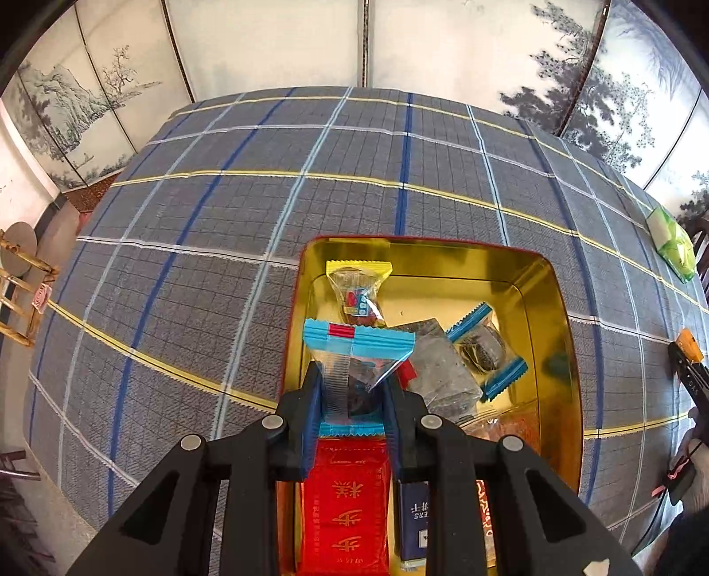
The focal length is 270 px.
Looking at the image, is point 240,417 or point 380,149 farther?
point 380,149

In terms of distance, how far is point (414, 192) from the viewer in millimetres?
249

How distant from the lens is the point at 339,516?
124 millimetres

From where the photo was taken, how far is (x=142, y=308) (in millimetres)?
197

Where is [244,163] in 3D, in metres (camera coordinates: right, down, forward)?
(-0.128, -0.163, 0.275)

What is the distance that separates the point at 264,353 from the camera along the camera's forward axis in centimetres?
18.3

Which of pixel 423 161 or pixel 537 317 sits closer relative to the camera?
pixel 537 317

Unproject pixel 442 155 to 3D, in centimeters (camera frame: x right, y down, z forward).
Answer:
(10.6, -17.4, 28.0)

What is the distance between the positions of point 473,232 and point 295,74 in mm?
597

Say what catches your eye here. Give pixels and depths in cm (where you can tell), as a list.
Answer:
- gold tin [554, 319]: 15.2 cm
- clear snack [359, 354]

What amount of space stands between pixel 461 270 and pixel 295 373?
0.454 feet

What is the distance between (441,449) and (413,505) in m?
0.104

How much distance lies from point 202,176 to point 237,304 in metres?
0.194

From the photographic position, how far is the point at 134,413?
0.157m

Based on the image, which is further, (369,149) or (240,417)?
(369,149)

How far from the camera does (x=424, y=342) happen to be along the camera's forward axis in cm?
15.0

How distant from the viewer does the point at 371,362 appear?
3.80 inches

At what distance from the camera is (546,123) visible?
1.406 ft
